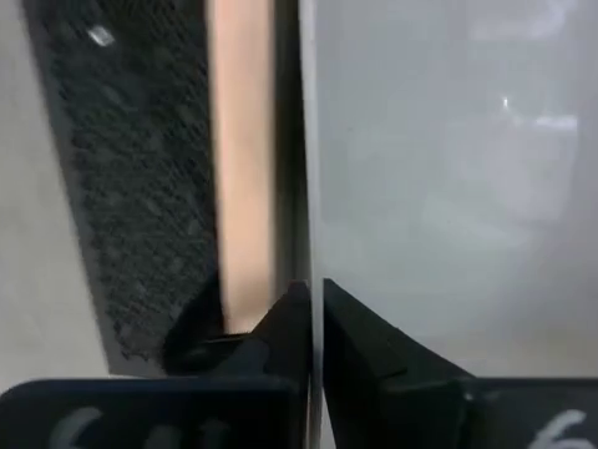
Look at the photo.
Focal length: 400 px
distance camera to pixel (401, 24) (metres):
0.14
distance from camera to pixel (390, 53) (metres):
0.14
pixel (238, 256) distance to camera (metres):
0.17
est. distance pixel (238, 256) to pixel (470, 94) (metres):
0.11
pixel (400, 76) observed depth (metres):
0.14
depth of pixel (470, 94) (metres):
0.15
